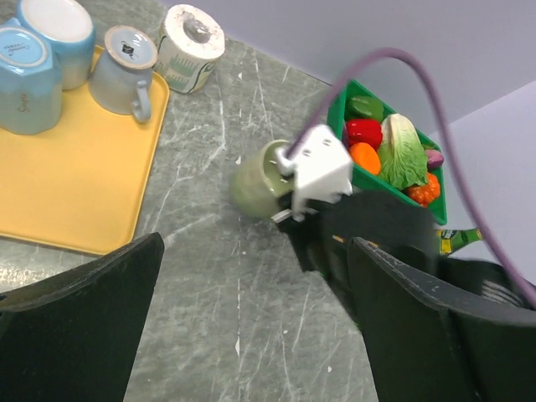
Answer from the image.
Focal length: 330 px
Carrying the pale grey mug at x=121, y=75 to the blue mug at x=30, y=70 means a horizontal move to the left in the frame.
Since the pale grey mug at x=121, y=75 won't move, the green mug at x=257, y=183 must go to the left in the image to meet it.
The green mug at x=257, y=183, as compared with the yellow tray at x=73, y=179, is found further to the right in the image.
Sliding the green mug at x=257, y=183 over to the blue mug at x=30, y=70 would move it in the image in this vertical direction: up.
